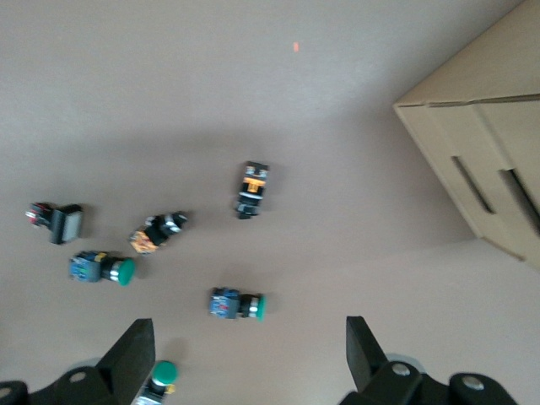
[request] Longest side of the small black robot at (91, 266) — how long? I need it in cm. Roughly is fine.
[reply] about 8 cm
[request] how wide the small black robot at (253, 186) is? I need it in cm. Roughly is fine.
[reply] about 3 cm
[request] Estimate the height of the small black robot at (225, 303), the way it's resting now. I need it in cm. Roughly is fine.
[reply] about 3 cm
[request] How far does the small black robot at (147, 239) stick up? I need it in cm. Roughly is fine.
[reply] about 3 cm
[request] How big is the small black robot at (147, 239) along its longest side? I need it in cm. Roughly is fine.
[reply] about 8 cm
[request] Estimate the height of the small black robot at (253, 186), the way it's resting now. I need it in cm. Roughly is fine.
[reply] about 4 cm
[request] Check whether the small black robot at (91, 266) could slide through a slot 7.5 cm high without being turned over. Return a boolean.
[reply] true
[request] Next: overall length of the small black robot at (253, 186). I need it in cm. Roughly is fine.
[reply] about 8 cm
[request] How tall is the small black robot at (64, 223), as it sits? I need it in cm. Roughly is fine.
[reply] about 3 cm
